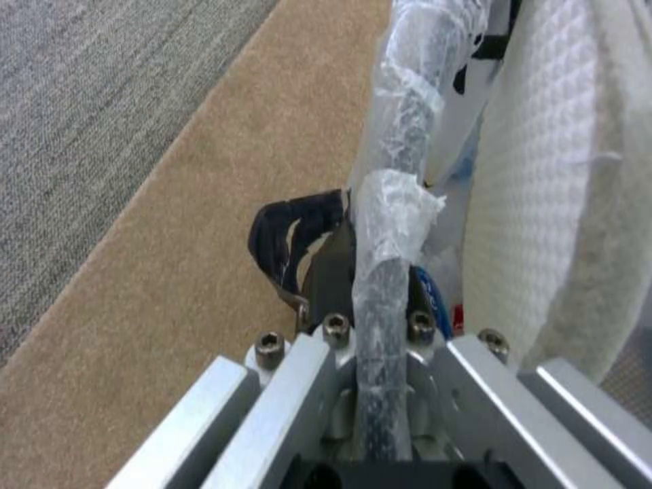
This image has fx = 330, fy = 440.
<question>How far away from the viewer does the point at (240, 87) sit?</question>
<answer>51.7 cm.</answer>
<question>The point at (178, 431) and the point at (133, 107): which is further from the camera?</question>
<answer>The point at (133, 107).</answer>
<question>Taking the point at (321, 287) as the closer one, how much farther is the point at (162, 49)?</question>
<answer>39.5 cm.</answer>
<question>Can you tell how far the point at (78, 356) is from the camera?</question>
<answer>34.5 cm.</answer>
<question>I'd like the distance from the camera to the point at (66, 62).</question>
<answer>45.8 cm.</answer>
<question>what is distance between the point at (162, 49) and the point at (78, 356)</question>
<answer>35.5 cm.</answer>
